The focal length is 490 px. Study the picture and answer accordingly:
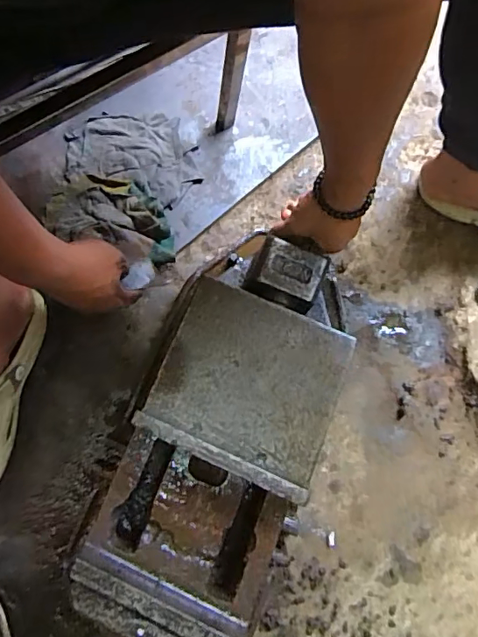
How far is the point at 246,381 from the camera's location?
1.702 feet

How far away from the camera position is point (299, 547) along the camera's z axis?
0.619 metres

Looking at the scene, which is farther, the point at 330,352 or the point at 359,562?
the point at 359,562

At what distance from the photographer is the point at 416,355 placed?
0.672 metres

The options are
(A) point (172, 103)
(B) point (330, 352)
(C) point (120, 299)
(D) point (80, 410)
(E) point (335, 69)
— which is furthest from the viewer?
(A) point (172, 103)

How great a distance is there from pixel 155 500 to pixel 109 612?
0.341 ft

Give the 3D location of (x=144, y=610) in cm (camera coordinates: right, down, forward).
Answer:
(-9.2, 26.6, 48.5)

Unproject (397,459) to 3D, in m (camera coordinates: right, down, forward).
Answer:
(0.185, 0.165, 0.652)

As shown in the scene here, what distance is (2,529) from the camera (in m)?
0.590

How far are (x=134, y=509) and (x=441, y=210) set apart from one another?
21.82 inches

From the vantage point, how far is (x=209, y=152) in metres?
0.678

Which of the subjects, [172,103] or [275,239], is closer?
[275,239]

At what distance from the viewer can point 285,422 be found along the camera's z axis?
519 mm

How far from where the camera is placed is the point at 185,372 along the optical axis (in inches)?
20.30

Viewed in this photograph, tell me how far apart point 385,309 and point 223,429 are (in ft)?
0.965

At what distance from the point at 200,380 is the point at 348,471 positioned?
0.790 feet

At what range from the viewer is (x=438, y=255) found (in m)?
0.704

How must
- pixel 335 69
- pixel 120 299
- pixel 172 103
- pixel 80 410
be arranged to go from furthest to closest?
pixel 172 103, pixel 80 410, pixel 120 299, pixel 335 69

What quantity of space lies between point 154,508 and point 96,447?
0.109m

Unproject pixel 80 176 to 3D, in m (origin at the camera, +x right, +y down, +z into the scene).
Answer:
(-0.222, -0.200, 0.646)

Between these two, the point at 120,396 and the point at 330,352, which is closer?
the point at 330,352

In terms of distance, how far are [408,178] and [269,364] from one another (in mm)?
373

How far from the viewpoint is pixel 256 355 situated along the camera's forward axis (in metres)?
0.522
